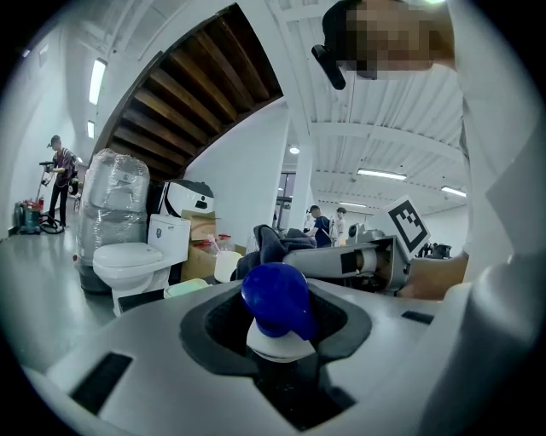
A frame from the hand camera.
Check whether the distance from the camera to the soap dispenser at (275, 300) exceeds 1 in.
Yes
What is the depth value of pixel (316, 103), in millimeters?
That's 1452 mm.
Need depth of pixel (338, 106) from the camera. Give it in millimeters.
The depth is 1403 mm.
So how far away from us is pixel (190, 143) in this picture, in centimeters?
Maybe 156.2 cm.
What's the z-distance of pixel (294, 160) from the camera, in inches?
149.7 in, roughly.
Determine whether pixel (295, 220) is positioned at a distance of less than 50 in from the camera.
No
